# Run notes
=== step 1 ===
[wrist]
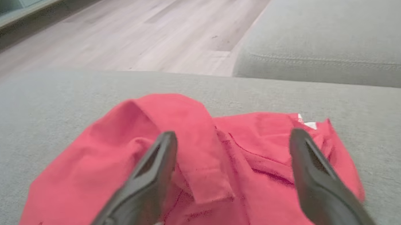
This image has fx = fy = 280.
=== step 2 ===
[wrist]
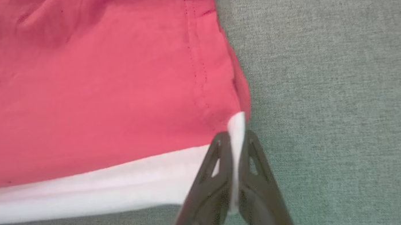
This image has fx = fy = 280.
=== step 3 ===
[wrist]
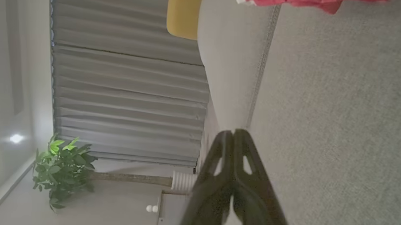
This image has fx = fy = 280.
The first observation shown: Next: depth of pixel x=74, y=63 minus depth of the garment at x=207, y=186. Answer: 135.7 cm
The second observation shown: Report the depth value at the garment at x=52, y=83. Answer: 19.6 cm
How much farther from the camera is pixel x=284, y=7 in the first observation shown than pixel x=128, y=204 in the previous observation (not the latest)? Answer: 49.7 cm
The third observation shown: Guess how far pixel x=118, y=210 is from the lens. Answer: 332.8 cm
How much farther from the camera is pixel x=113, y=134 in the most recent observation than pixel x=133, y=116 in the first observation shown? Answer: 396.7 cm
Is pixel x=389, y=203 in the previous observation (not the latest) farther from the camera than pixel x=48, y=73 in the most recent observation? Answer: no
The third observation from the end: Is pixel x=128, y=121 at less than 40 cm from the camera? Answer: yes
